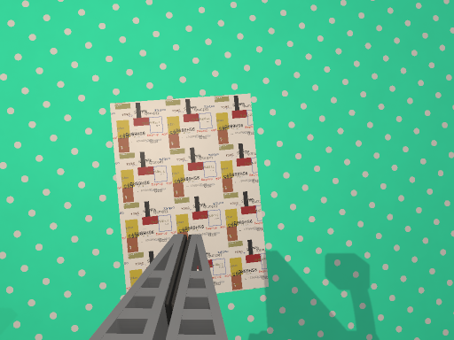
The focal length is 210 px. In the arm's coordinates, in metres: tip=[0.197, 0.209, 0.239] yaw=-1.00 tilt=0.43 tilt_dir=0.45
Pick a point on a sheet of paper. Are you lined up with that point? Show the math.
Sheet of paper: pixel (191, 184)
Spot straight below the gripper: (205, 197)
Gap right in the picture ≈ -0.022 m
Gap up in the picture ≈ 0.020 m
Picture right, in the arm's axes = (cos(yaw), sin(yaw)) = (cos(-1.00), sin(-1.00)) = (0.540, -0.841)
Picture up, in the arm's axes = (-sin(yaw), cos(yaw)) = (0.841, 0.540)
Move = gap right · picture right + gap up · picture up = -0.022 · (0.540, -0.841) + 0.020 · (0.841, 0.540) = (0.005, 0.029) m
New position = tip + move = (0.197, 0.209) + (0.005, 0.029) = (0.202, 0.238) m
Length of the move = √(0.005² + 0.029²) = 0.029 m
Lined up (within 0.02 m)? 0.029 ≥ 0.02, so no
